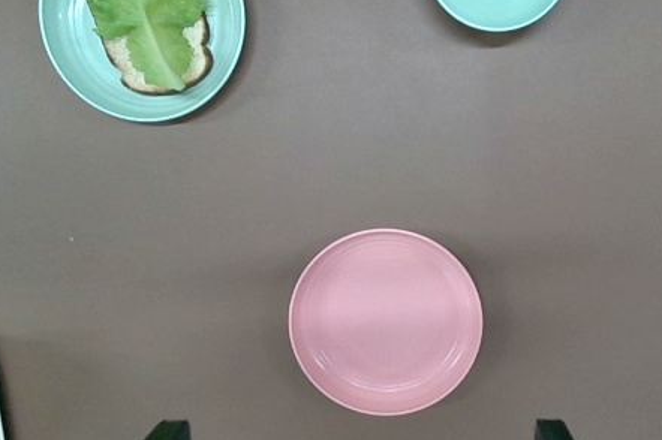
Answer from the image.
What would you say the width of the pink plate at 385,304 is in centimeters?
19.6 centimeters
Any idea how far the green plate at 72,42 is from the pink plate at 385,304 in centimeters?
Roughly 40.8 centimeters.
